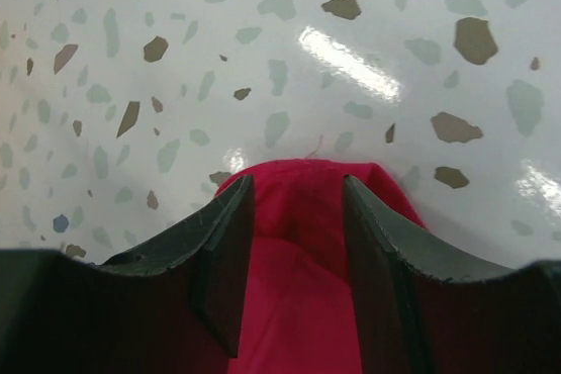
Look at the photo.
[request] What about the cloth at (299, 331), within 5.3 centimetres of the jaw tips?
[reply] No
